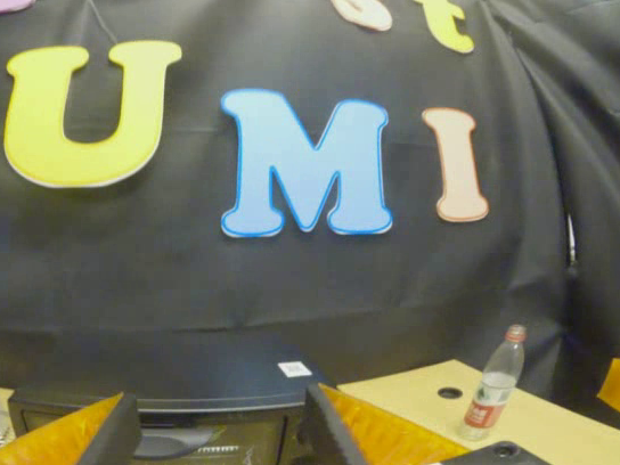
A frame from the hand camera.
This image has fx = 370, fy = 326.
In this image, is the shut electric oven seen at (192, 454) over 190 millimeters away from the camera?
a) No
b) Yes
b) Yes
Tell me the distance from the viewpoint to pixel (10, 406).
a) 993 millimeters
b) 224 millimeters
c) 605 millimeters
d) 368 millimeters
b) 224 millimeters
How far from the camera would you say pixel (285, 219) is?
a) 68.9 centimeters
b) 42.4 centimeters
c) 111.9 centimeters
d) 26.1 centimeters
a) 68.9 centimeters
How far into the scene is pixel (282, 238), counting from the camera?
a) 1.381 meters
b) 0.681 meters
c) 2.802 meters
b) 0.681 meters
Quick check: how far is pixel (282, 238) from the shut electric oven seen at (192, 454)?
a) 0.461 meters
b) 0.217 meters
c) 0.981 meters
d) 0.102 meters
a) 0.461 meters
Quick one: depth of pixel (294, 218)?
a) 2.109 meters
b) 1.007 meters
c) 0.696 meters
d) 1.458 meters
c) 0.696 meters
